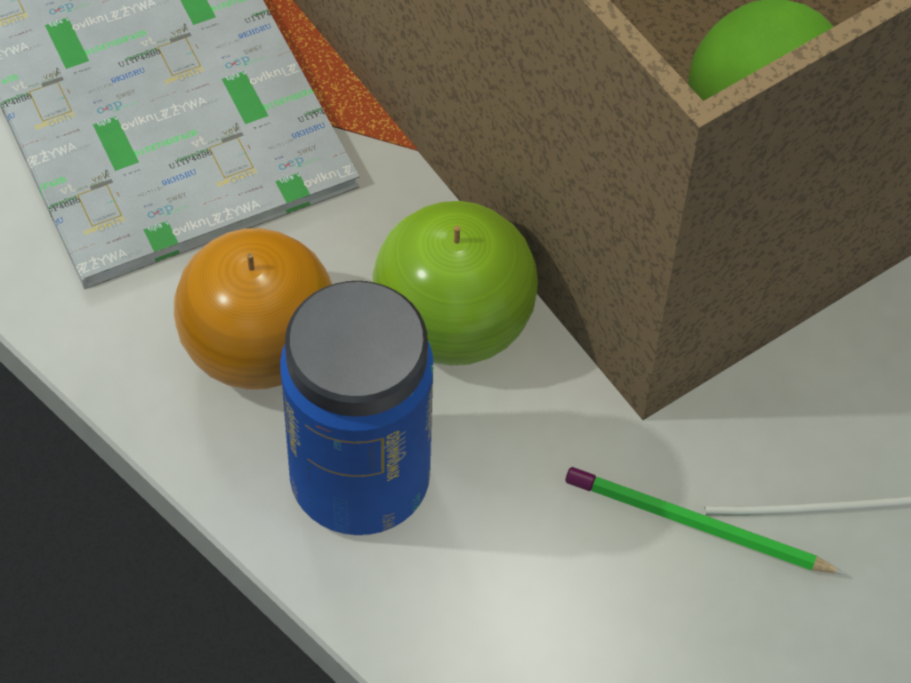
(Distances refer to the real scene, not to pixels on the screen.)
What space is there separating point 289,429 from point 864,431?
26.4 centimetres

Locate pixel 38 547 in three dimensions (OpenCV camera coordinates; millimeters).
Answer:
(-316, 156, 1739)

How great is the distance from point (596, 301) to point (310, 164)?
166 mm

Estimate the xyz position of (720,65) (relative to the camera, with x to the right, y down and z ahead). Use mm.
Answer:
(121, -126, 1047)

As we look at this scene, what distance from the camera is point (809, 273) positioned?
3.325ft

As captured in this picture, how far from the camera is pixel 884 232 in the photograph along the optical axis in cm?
103.2

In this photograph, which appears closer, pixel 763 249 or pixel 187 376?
pixel 763 249

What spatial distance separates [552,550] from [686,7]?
0.308m

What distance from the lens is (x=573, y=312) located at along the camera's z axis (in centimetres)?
103.2

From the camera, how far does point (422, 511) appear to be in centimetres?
100.0

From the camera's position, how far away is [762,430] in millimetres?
1025

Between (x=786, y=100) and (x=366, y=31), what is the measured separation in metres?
0.277

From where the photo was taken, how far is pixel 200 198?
1071 mm

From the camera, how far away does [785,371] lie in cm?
104.1

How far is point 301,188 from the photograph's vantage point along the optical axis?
3.527 feet

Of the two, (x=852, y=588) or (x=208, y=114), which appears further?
(x=208, y=114)

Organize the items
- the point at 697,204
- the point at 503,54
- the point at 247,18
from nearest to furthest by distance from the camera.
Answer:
the point at 697,204 < the point at 503,54 < the point at 247,18
